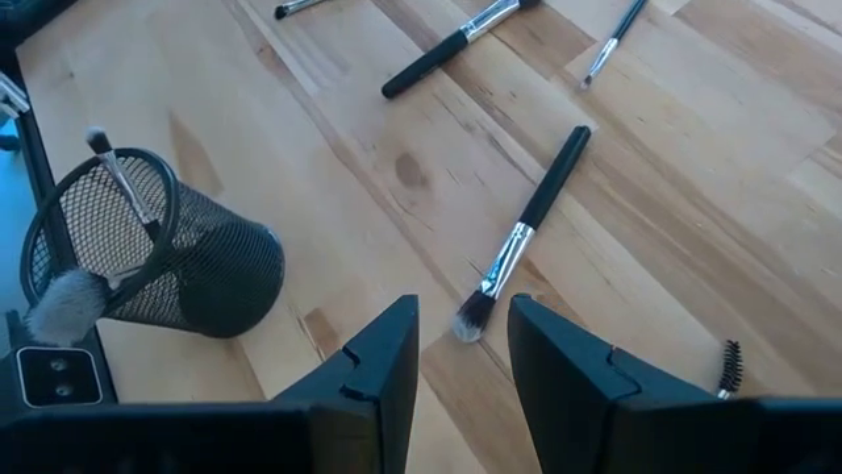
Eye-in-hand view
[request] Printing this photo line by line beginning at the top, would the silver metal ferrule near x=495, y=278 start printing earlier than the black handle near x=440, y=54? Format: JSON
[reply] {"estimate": "no"}
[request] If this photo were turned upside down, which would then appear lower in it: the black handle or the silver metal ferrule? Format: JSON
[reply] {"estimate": "the black handle"}
